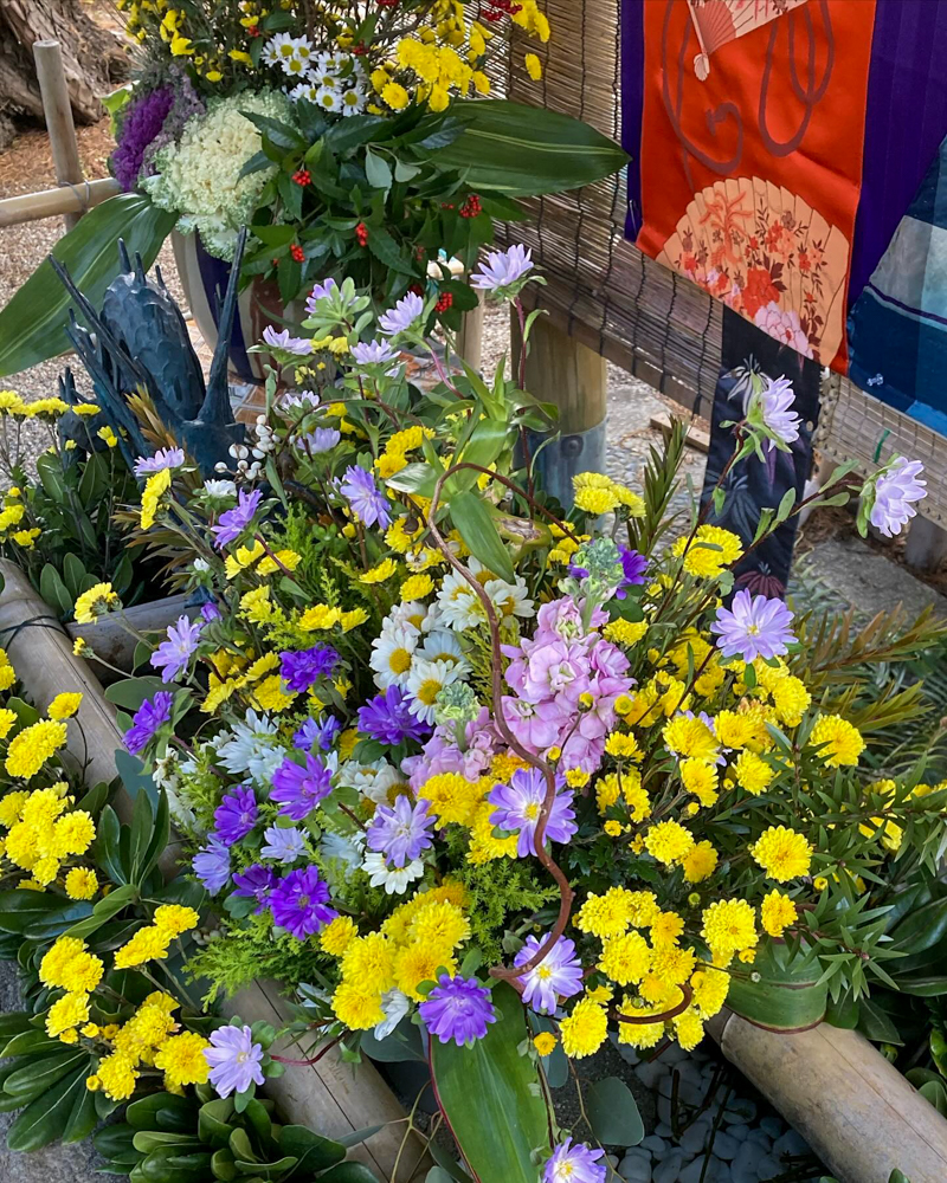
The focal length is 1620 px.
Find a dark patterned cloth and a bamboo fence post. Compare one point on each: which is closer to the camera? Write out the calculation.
Dark patterned cloth: at (775, 466), depth ≈ 242.0 cm
Bamboo fence post: at (59, 117), depth ≈ 323.1 cm
Compare the depths: 242.0 < 323.1
Closer: dark patterned cloth
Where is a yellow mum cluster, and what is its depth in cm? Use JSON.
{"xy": [395, 952], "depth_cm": 153.4}
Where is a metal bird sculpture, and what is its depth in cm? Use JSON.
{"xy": [154, 362], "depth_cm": 207.7}
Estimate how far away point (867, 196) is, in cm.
200.9
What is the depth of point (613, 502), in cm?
163.3
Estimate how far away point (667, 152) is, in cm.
232.1
